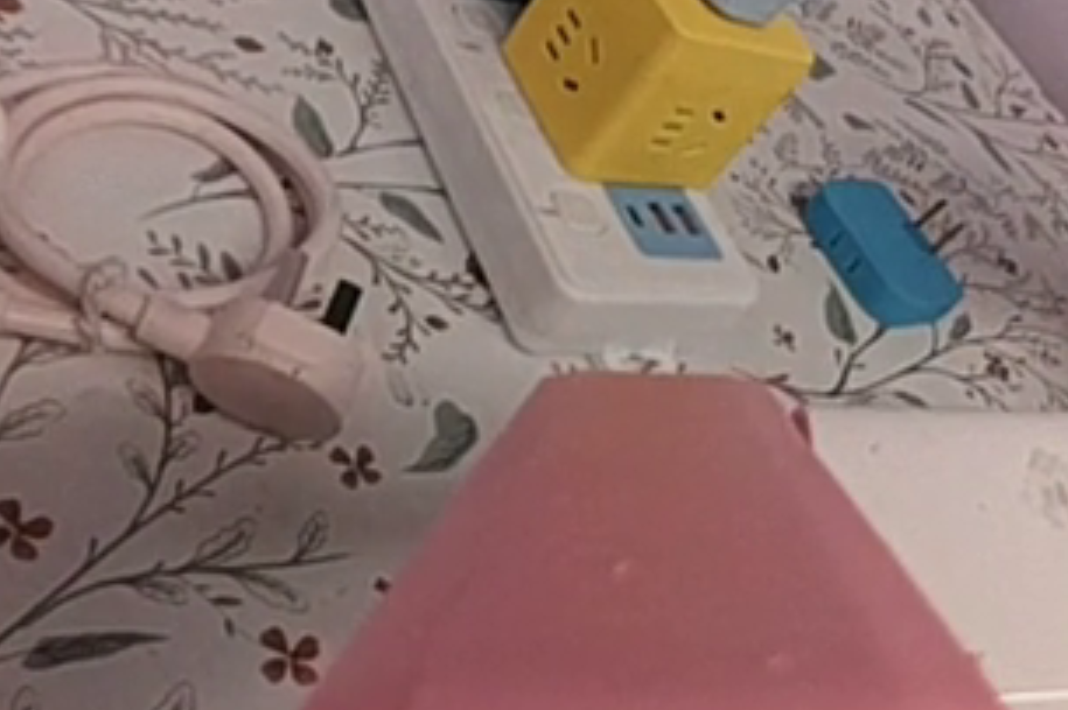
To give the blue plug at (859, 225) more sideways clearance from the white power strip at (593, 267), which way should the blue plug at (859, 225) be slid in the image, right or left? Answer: Right
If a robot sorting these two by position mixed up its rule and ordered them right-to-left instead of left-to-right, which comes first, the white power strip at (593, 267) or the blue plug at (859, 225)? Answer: The blue plug
